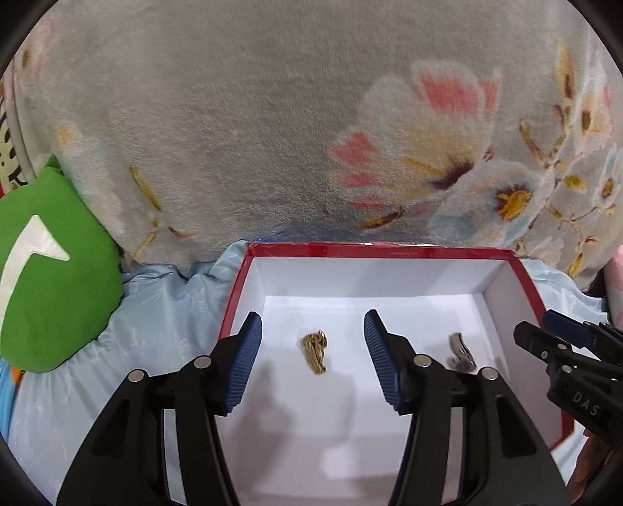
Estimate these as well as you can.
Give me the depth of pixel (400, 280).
26.5 centimeters.

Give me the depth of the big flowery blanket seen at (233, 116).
18.3 centimeters.

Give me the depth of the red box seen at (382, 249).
23.5 centimeters.

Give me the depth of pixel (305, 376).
22.4 centimeters.

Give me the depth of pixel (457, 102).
15.8 centimeters.

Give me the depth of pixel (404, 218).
27.8 centimeters.

